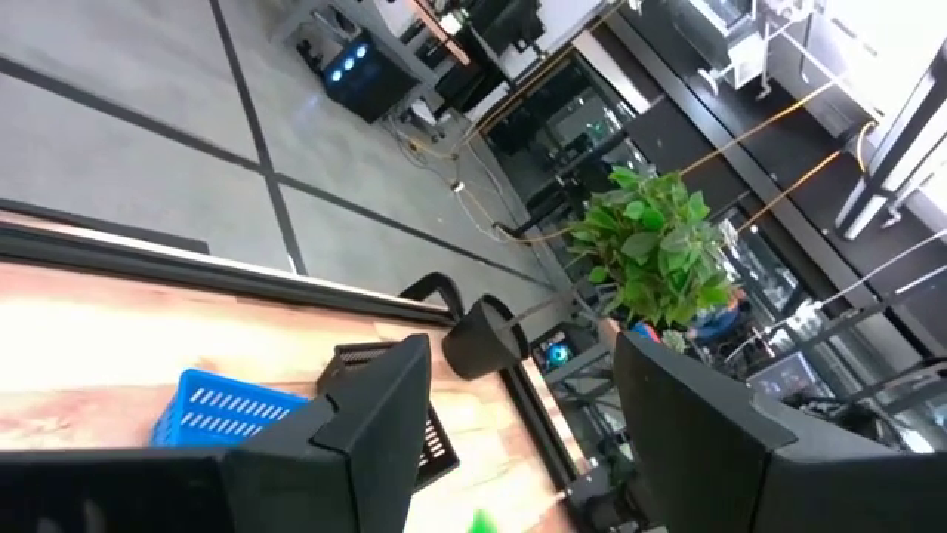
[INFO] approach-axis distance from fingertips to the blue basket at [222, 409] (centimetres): 20.1
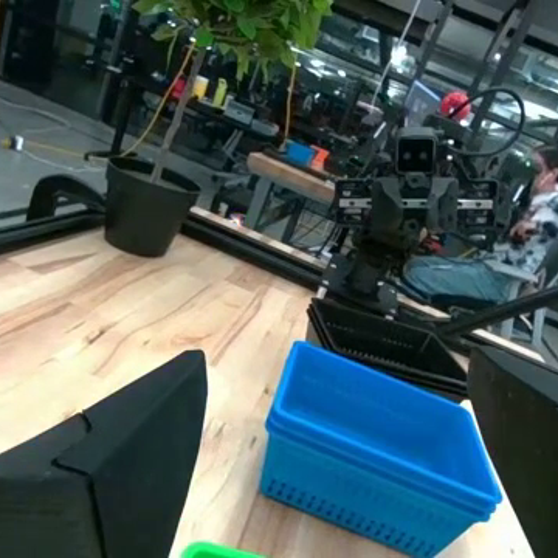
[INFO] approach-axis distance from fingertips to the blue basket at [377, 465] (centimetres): 14.6
